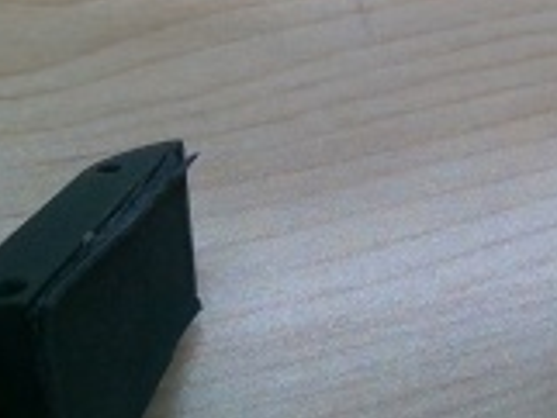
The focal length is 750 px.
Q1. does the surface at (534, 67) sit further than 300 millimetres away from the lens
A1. No.

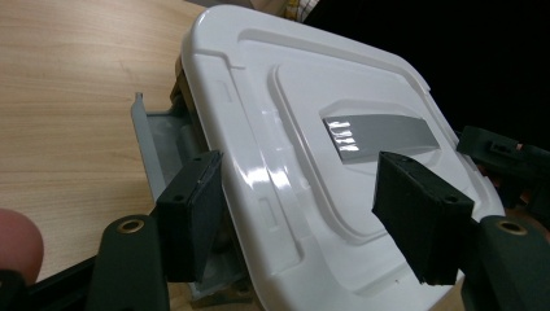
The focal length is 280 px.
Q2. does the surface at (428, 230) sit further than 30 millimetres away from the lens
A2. Yes.

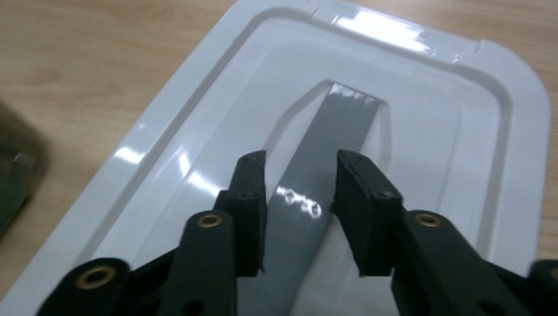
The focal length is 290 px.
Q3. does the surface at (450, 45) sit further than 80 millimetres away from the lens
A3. Yes.

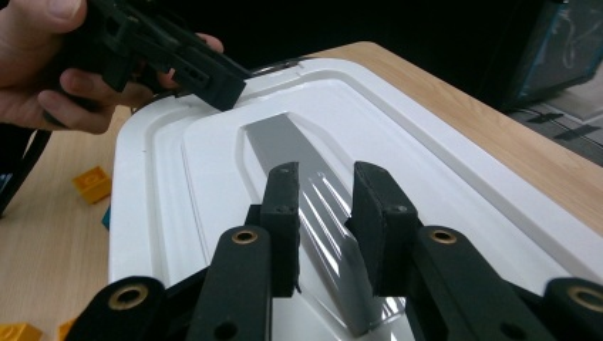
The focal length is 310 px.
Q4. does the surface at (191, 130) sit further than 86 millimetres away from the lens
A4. Yes.

